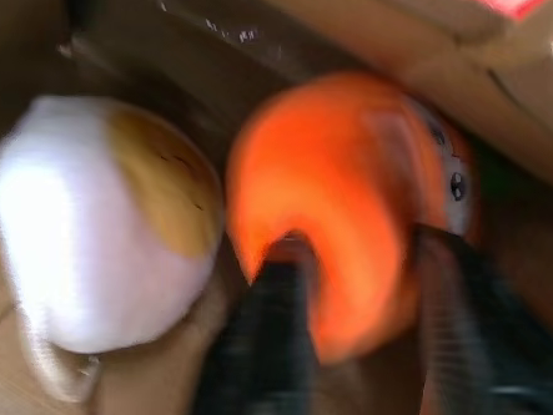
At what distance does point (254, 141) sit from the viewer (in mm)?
106

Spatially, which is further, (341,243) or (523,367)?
(341,243)

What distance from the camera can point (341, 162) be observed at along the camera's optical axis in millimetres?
100

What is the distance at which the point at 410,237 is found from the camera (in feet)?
0.325

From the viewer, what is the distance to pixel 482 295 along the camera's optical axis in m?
0.070

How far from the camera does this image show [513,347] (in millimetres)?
63

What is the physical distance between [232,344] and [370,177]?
4.7 centimetres

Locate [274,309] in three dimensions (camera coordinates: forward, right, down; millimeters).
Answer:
(73, 0, 15)

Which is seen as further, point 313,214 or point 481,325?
point 313,214

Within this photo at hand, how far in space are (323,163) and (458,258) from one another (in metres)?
0.035

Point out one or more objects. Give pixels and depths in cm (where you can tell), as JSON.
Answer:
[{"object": "orange carrot toy", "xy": [352, 211], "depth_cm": 9.7}, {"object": "white egg toy", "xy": [109, 228]}]

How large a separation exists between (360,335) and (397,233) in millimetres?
22

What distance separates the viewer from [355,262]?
9.5cm

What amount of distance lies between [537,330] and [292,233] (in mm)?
48

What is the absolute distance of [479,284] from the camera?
0.235 ft

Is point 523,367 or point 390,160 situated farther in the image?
point 390,160

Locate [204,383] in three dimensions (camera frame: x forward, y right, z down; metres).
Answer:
(0.065, -0.009, 0.023)

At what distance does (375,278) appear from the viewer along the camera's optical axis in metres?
0.096
